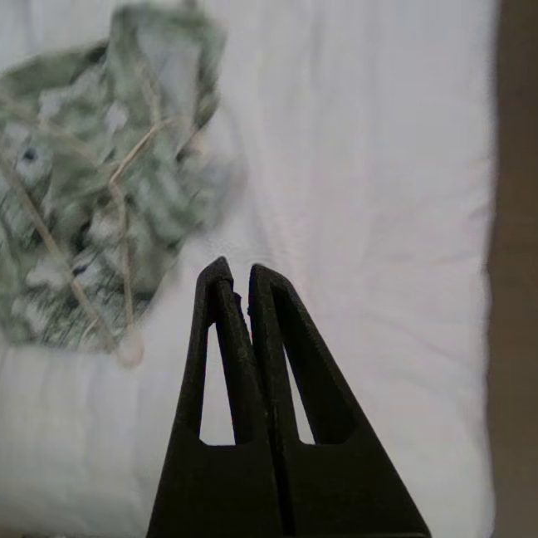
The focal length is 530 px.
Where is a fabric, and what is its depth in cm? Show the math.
Location: (94, 113)
Edges: (93, 45), (102, 348)
Span in the image = sqrt((102 - 93)^2 + (348 - 45)^2) = 303 px
Real span ≈ 38.3 cm
Depth = focal length * real span / span in the image = 530 * 38.3 / 303 = 67.0 cm
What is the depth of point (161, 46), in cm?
64.3
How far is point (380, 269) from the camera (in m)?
0.596
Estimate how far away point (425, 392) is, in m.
0.576
